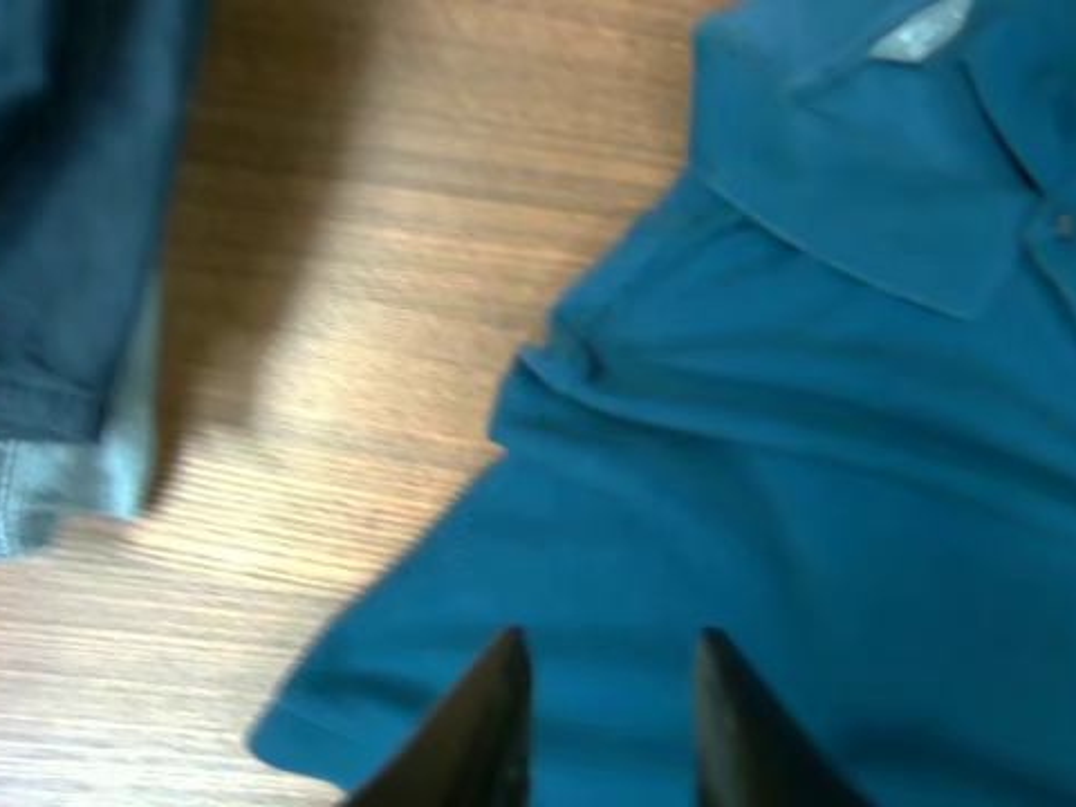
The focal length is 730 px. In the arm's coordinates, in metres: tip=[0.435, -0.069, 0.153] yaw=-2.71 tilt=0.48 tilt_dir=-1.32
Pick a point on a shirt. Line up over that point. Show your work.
Shirt: at (913, 427)
Going straight down, the gripper lands at: (571, 507)
Gap right in the image ~ 0.124 m
Gap up in the image ~ 0.029 m
Image right, in the arm's axes = (cos(yaw), sin(yaw)) = (cos(-2.71), sin(-2.71)) = (-0.908, -0.418)
Image up, in the arm's axes = (-sin(yaw), cos(yaw)) = (0.418, -0.908)
Move = gap right * image right + gap up * image up = 0.124 * (-0.908, -0.418) + 0.029 * (0.418, -0.908) = (-0.100, -0.078) m
Goal = tip + move = (0.435, -0.069) + (-0.100, -0.078) = (0.335, -0.147) m
Distance to move = sqrt((-0.100)**2 + (-0.078)**2) = 0.127 m
Lined up before moving (within 0.02 m)? 0.127 >= 0.02, so no
